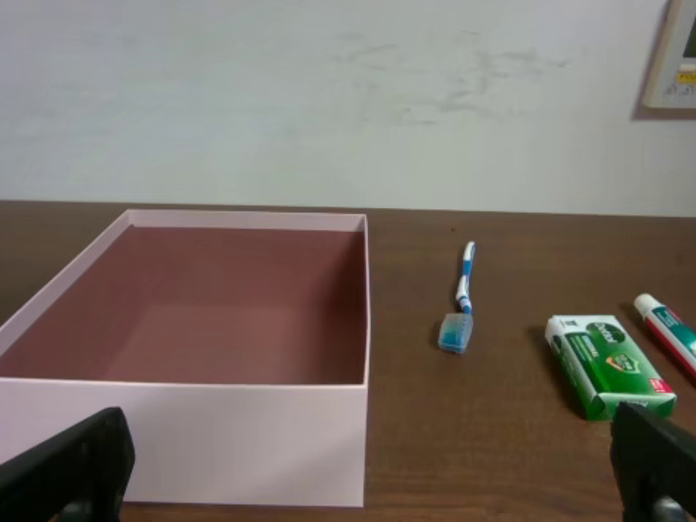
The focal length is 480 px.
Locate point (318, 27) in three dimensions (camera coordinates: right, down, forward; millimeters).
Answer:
(-32, -259, 525)

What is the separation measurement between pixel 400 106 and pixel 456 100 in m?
0.07

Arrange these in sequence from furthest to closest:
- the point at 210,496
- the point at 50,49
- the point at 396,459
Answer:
the point at 50,49 > the point at 396,459 > the point at 210,496

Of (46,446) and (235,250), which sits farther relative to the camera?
(235,250)

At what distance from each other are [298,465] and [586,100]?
1.733ft

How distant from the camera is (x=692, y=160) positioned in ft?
1.91

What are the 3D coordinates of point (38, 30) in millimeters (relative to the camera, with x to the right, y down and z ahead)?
(-348, -260, 537)

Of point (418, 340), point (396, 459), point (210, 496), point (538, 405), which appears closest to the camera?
point (210, 496)

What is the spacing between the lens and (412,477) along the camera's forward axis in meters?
0.28

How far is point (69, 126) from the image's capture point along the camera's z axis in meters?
0.59

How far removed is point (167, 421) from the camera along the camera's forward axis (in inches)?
8.74

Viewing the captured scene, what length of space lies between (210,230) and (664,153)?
0.55 meters

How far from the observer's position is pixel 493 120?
0.57 metres

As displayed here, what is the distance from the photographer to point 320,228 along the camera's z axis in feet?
1.25

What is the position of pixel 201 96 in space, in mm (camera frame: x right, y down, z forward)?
(-174, -196, 567)

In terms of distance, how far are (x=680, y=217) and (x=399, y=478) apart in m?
0.57

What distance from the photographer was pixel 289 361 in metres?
0.36

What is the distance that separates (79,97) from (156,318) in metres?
0.34

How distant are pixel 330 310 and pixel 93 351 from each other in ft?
0.60

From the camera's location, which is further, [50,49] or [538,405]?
[50,49]

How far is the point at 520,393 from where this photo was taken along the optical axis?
0.34 metres

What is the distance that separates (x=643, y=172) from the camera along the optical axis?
59.3 centimetres
